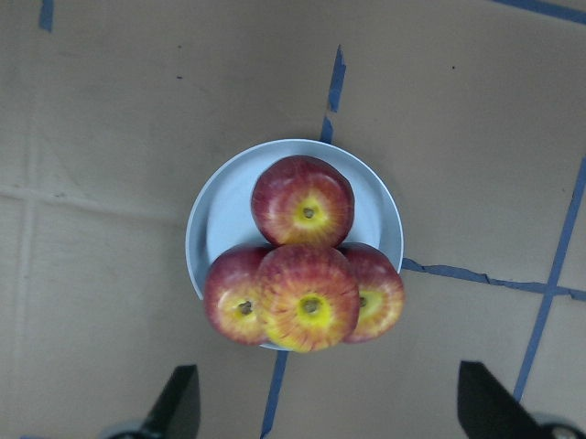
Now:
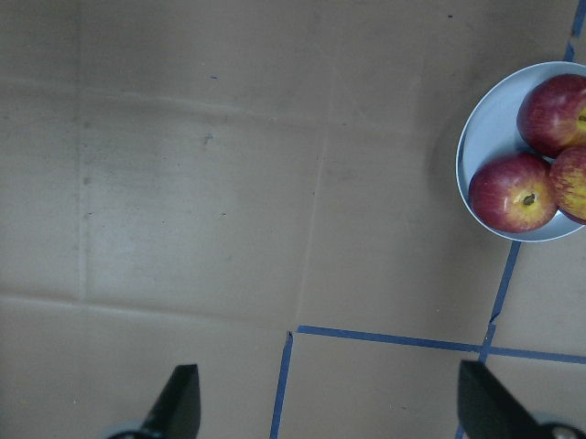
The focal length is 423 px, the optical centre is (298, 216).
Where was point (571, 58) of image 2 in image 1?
[329, 135]
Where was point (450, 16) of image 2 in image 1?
[179, 78]
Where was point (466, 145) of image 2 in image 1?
[209, 229]
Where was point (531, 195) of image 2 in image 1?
[246, 302]
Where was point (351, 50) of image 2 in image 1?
[59, 110]
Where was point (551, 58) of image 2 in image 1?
[305, 133]
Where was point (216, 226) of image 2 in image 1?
out of view
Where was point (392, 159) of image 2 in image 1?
[120, 241]
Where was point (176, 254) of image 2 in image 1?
out of view
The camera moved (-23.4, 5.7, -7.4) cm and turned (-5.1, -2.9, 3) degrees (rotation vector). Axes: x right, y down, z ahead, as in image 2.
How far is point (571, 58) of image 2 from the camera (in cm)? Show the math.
Match in image 1: (329, 135)
Lens distortion: small
Without the rotation = (329, 135) rotated by (5.1, 2.9, -3) degrees = (346, 93)
Shift in x = 346 - 571 = -225 px
Pixels from centre = 346 - 298 = 48 px
Depth = (focal length * move right - pixels from centre * move ahead) / shift = (423 * (-23.4) - 48 * (-7.4)) / (-225) = (-9898.2 - (-355.2)) / (-225) = -9543 / (-225) = 42.4 cm
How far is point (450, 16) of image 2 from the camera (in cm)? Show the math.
Match in image 1: (179, 78)
Lens distortion: small
Without the rotation = (179, 78) rotated by (5.1, 2.9, -3) degrees = (190, 43)
Shift in x = 190 - 450 = -260 px
Pixels from centre = 190 - 298 = -108 px
Depth = (focal length * move right - pixels from centre * move ahead) / shift = (423 * (-23.4) - (-108) * (-7.4)) / (-260) = (-9898.2 - 799.2) / (-260) = -10697.4 / (-260) = 41.1 cm
